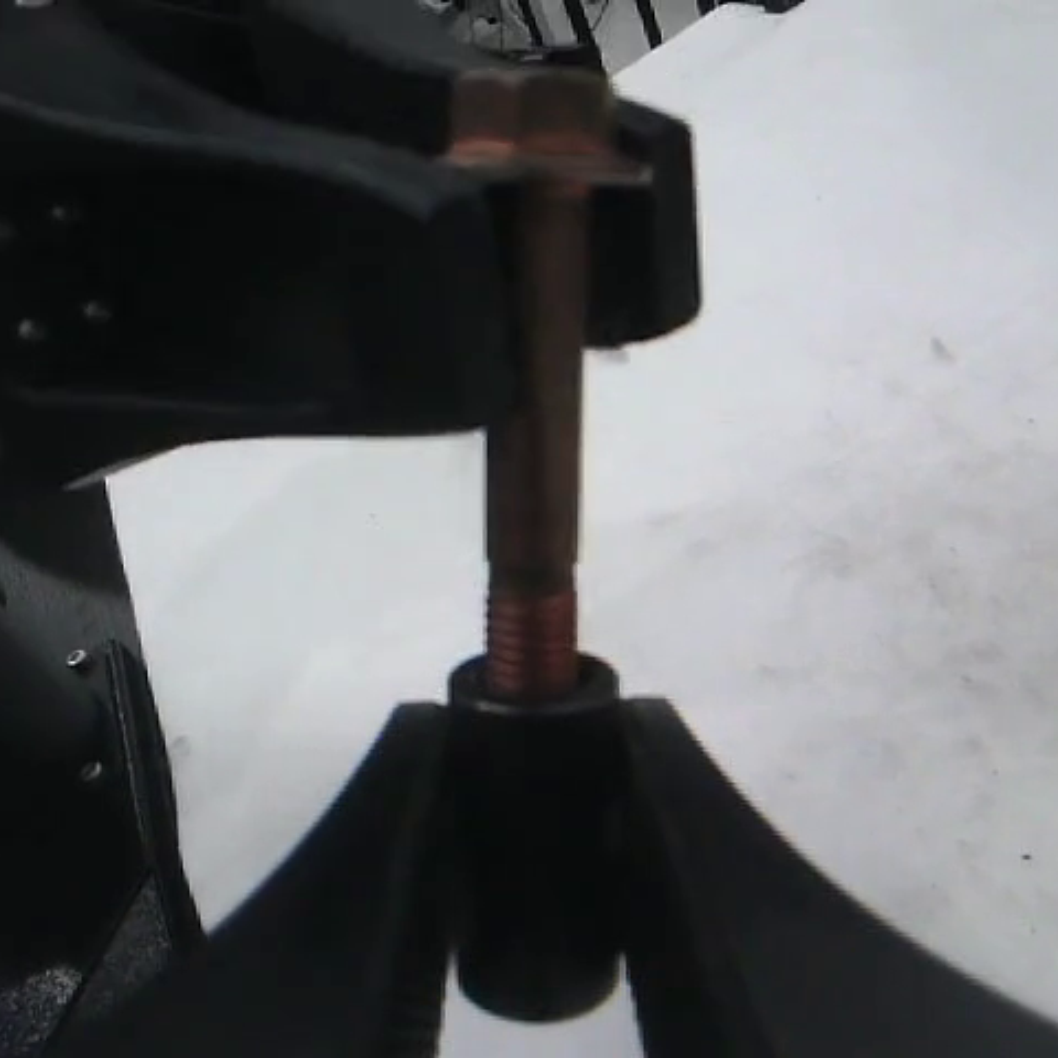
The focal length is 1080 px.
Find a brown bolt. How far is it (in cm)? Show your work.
Pixel: (532, 126)
Edge pixels: (538, 72), (578, 672)
Size in the image = √((578 − 538)² + (672 − 72)²) = 601 px
Real size ≈ 5.8 cm
Distance = focal length × real size ÷ size in the image = 1080 × 5.8 ÷ 601 = 10.4 cm
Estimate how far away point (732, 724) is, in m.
0.329
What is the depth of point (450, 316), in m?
0.100
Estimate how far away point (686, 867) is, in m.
0.083
